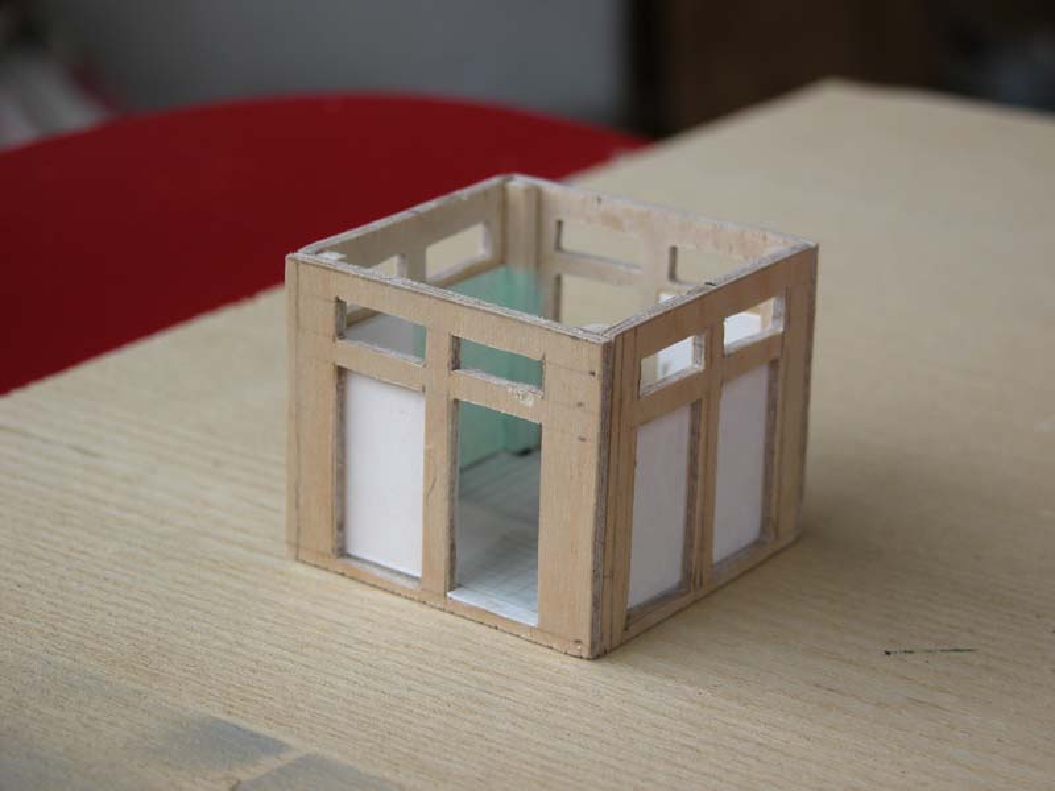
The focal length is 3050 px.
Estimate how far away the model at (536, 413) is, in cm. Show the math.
Opposite edges: (286, 410), (810, 406)
True size: about 6.6 cm
Size in pixels = sqrt((810 - 286)^2 + (410 - 406)^2) = 524 px
Depth = focal length * true size / size in pixels = 3050 * 6.6 / 524 = 38.4 cm
